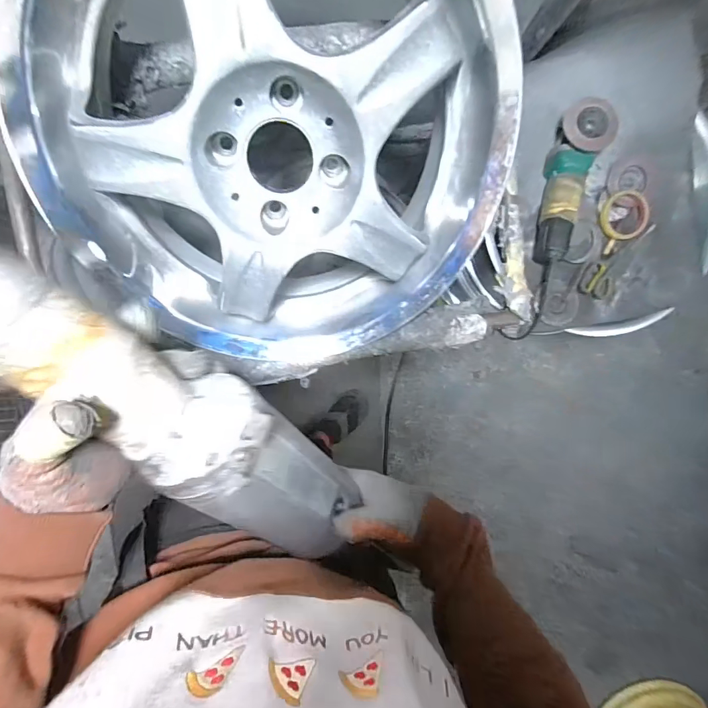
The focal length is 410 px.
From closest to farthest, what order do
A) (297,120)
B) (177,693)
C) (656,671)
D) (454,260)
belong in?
1. (177,693)
2. (297,120)
3. (454,260)
4. (656,671)

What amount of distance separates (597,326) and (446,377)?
47.1 centimetres

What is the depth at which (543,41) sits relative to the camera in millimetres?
775

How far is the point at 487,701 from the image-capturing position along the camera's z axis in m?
0.326

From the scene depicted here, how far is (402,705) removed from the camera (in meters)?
0.230

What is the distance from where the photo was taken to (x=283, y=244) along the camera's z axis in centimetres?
39.1

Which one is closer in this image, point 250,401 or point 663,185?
point 250,401

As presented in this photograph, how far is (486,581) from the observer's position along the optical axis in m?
0.374

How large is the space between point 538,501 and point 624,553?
0.528m

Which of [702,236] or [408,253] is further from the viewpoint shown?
[702,236]

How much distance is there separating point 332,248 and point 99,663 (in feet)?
1.138

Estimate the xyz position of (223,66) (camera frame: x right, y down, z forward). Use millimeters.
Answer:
(-94, -205, 301)

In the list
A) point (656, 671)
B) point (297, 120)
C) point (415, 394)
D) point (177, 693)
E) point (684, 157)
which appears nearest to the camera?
point (177, 693)

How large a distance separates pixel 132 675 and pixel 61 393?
0.538 feet

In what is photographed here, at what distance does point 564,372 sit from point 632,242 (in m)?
0.529

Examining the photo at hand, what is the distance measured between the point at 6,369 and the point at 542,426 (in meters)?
1.339

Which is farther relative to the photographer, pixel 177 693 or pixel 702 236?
pixel 702 236

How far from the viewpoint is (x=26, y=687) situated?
24.2cm

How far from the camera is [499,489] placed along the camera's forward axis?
4.240 feet

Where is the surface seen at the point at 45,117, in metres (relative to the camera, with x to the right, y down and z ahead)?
(-0.240, -0.183, 0.320)

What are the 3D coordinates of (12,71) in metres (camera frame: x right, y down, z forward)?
(-0.242, -0.199, 0.293)

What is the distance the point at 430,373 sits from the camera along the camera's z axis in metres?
1.216

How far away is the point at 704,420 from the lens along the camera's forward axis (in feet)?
4.380
